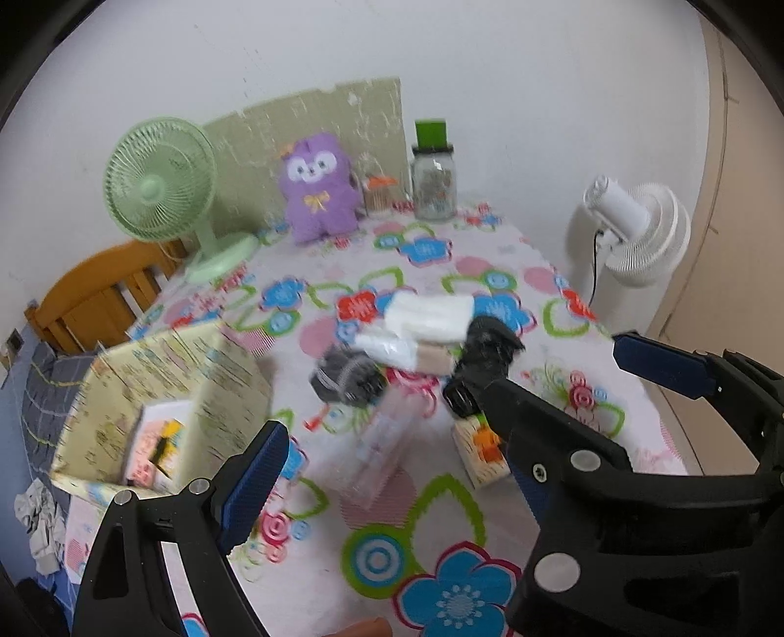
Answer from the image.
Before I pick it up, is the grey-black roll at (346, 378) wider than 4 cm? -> yep
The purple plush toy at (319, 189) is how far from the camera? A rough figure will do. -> It's 46 cm away.
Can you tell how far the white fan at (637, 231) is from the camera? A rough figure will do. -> Roughly 49 cm from the viewpoint.
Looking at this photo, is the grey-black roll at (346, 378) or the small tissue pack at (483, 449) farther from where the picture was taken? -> Farther: the grey-black roll
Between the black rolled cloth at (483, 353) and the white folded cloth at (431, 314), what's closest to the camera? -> The black rolled cloth is closest.
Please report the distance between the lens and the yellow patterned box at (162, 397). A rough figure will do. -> Roughly 26 cm.
